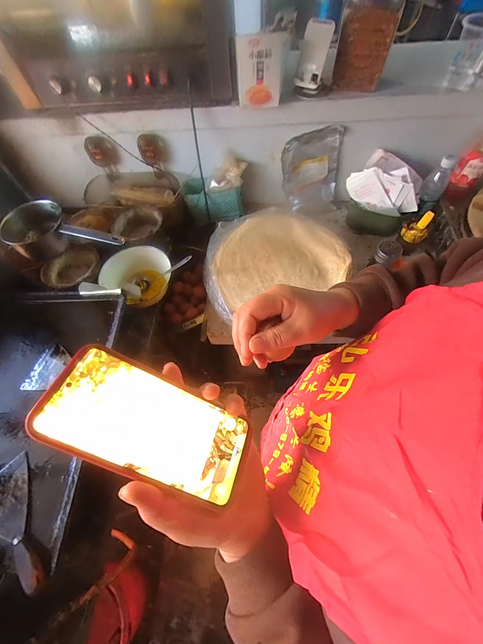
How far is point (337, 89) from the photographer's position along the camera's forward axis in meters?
0.722

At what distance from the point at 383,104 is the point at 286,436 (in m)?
0.883

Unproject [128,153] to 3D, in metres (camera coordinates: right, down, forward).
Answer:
(-0.343, -0.513, 0.823)

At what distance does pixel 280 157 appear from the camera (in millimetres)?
852

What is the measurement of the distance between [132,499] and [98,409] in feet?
0.224

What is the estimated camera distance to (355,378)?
0.263 metres

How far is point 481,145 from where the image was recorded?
0.688 metres

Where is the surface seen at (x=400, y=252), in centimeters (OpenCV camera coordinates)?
(43.2, -18.8, 73.6)

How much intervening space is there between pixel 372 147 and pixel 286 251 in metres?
0.412

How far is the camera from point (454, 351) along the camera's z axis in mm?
195

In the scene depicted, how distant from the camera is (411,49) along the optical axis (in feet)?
2.835

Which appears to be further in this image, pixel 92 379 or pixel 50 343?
pixel 50 343

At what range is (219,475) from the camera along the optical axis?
0.224 metres

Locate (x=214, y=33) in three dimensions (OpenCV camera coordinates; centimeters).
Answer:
(-6.1, -65.5, 61.4)

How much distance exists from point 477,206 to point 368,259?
0.952 feet

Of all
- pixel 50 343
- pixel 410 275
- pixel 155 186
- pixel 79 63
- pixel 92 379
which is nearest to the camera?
pixel 92 379

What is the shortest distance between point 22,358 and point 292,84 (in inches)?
37.63

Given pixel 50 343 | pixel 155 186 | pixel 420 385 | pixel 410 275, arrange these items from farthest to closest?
pixel 155 186, pixel 50 343, pixel 410 275, pixel 420 385

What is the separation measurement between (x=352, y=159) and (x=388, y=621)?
1.021 m

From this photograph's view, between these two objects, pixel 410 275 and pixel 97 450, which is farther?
pixel 410 275

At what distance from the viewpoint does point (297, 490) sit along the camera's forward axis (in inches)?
9.86

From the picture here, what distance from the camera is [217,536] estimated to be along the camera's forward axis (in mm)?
215
